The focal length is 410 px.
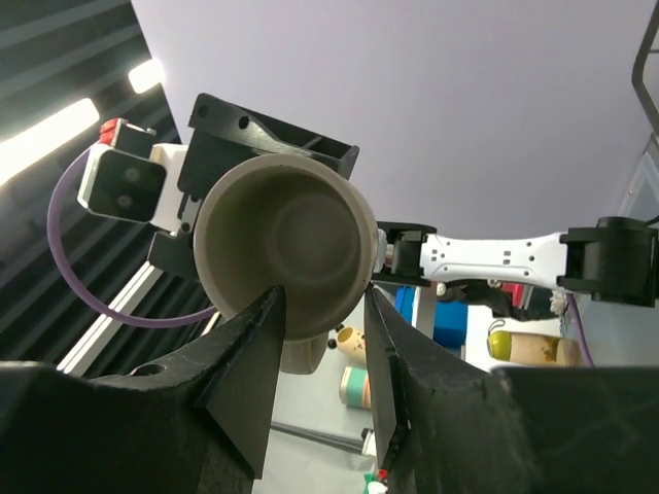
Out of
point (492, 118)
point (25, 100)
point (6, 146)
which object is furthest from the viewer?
point (25, 100)

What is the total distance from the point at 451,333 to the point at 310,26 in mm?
3075

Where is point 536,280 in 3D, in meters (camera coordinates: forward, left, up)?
(0.450, -0.223, -0.040)

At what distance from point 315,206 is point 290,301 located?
0.140 feet

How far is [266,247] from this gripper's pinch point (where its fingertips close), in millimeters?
43

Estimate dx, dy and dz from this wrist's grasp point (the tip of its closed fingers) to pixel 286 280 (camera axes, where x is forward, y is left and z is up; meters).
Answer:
(0.030, 0.017, 0.003)

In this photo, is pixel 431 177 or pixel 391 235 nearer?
pixel 391 235

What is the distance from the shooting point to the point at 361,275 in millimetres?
142

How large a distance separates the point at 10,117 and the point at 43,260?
851 millimetres

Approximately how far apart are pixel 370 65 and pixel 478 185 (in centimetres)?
29.6

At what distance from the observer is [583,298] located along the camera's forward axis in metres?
0.857

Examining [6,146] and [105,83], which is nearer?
[6,146]

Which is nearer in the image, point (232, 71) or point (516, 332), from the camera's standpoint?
point (232, 71)

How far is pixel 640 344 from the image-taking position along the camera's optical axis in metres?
0.577

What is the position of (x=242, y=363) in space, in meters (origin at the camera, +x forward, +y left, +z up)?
(0.088, 0.021, -0.026)

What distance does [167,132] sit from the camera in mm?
3082

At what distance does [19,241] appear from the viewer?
7.449 ft

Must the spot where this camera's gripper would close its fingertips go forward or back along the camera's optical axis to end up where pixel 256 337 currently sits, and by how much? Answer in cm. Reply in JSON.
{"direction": "back", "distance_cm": 4.7}

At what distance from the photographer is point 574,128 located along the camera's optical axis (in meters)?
0.636

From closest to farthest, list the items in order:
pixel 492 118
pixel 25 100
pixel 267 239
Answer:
pixel 267 239 → pixel 492 118 → pixel 25 100

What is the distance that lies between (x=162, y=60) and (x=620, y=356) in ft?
3.166

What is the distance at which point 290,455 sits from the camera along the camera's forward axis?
2762 mm

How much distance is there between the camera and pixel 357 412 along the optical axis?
2854 mm

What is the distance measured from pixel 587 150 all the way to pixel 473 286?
0.947ft

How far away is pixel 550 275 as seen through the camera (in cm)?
43.8

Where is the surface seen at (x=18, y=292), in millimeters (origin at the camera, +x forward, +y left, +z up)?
(2312, 1851, -279)

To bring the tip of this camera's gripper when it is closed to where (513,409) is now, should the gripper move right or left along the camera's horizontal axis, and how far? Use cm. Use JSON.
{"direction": "right", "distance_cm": 1.9}
